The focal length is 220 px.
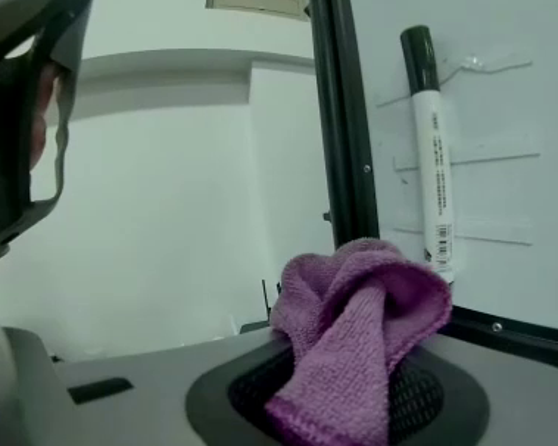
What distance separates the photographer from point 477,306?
0.086 meters

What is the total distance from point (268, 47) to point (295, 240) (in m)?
0.807

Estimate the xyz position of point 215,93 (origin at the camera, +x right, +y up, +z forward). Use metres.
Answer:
(-0.294, 0.539, 0.892)

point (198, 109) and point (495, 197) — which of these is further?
point (198, 109)

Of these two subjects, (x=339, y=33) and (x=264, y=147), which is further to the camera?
(x=264, y=147)

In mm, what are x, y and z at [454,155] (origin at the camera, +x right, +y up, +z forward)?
(86, 35, 85)

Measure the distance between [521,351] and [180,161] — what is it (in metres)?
1.017

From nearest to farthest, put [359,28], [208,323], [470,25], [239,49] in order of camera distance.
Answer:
[470,25] → [359,28] → [239,49] → [208,323]

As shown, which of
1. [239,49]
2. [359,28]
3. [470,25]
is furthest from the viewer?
[239,49]

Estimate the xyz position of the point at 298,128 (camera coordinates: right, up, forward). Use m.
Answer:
(0.068, 0.402, 0.912)

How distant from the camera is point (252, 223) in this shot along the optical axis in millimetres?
975

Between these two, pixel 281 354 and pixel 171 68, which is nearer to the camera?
pixel 281 354

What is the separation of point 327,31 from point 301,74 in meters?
0.888

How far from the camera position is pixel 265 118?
35.34 inches

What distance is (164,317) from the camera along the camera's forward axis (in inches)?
34.93

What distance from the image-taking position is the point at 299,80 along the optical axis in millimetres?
878

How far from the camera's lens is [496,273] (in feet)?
0.246

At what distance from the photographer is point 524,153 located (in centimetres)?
5.4

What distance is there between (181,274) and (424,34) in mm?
998

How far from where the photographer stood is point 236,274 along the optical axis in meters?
0.962

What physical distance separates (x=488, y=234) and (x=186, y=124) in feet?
3.335

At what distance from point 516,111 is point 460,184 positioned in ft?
0.149

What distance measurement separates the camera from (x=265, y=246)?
0.987 m
